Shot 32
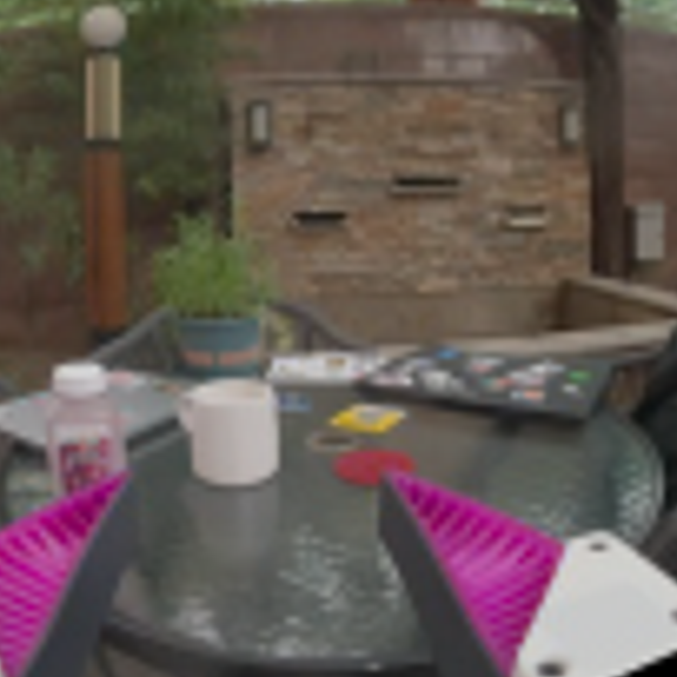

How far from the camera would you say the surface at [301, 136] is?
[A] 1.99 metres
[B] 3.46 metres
B
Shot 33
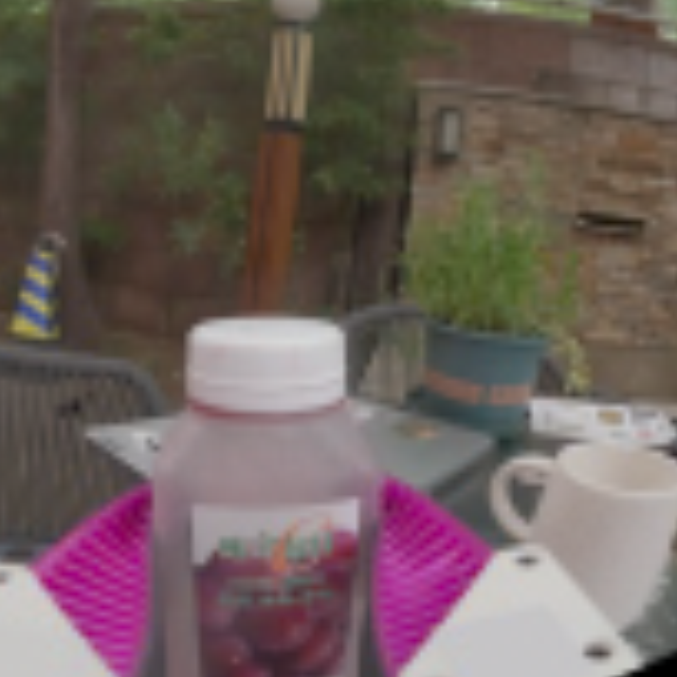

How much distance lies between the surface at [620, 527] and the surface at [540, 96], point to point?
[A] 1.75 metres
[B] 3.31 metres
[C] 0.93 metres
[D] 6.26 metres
B
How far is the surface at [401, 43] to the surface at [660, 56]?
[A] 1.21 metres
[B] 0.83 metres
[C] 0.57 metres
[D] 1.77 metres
D
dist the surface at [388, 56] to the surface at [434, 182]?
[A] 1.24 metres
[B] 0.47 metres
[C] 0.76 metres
C
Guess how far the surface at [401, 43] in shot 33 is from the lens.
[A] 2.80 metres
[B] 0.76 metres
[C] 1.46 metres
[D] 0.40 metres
A
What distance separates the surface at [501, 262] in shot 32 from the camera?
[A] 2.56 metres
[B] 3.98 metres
B
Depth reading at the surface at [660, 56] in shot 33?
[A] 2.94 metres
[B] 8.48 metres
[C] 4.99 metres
A
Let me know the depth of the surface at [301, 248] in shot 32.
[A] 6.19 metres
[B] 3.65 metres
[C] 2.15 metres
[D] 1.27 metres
B
